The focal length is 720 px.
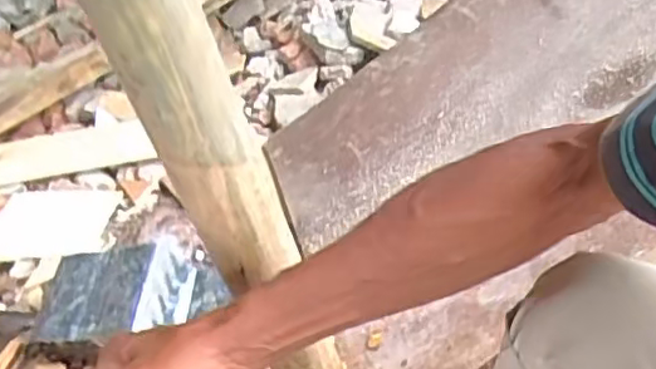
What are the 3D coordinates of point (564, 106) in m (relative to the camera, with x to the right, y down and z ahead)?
(0.272, -0.091, 0.799)

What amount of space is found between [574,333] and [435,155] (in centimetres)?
49.8

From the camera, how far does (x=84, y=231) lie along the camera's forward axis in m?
1.066

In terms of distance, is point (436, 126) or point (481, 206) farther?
point (436, 126)

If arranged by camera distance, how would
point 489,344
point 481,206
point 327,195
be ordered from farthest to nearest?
point 327,195
point 489,344
point 481,206

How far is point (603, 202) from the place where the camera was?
422 millimetres

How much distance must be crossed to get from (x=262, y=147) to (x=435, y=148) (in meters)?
0.312

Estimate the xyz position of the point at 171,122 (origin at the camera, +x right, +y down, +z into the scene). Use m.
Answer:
(-0.102, -0.042, 0.499)

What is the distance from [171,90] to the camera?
48.7 cm

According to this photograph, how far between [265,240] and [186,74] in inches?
6.46

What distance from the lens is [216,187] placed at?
1.772 ft

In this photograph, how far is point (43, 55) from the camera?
1.533 m

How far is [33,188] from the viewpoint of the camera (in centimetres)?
113.9

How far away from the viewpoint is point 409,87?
0.975 metres

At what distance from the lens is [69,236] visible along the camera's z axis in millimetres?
1070

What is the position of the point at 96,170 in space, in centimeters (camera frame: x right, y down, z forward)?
(-34.8, -2.3, 116.7)

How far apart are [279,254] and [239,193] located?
8.0 centimetres

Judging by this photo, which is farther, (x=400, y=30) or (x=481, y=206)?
(x=400, y=30)

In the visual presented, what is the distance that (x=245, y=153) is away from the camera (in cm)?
54.3

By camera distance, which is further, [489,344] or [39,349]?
[39,349]

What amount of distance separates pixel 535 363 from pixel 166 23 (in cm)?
30.6

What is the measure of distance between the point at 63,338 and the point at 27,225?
308 mm

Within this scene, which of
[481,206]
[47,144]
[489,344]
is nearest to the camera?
[481,206]
